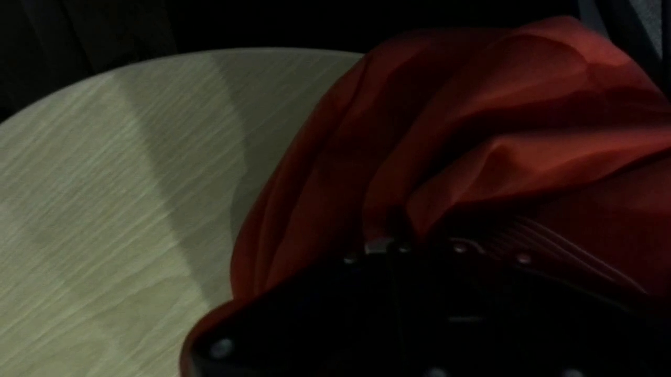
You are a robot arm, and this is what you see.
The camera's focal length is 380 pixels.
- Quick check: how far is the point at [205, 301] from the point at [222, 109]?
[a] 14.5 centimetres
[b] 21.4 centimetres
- a
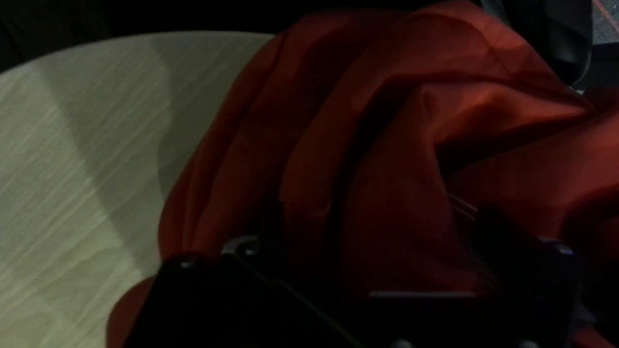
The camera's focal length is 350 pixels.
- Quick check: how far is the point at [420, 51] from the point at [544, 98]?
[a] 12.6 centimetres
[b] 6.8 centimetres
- b
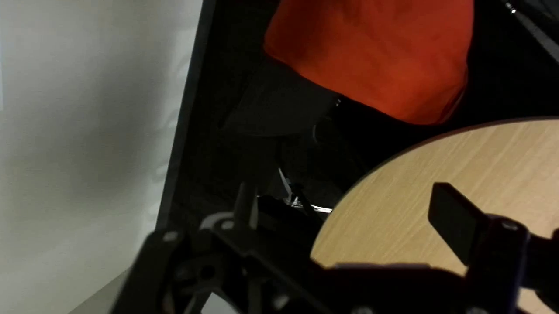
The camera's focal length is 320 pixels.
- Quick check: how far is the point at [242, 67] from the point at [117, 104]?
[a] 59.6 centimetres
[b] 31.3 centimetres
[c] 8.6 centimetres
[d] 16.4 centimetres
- a
